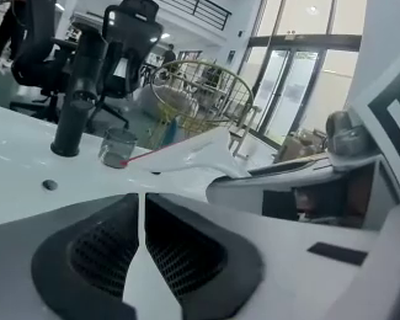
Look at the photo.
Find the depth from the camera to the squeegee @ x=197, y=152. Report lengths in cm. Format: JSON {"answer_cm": 17.7}
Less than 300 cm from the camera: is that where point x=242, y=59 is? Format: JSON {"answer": false}
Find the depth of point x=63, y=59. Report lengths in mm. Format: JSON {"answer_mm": 630}
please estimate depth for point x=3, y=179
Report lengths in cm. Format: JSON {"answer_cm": 16.3}
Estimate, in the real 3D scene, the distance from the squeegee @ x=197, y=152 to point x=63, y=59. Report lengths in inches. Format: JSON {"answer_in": 35.4}
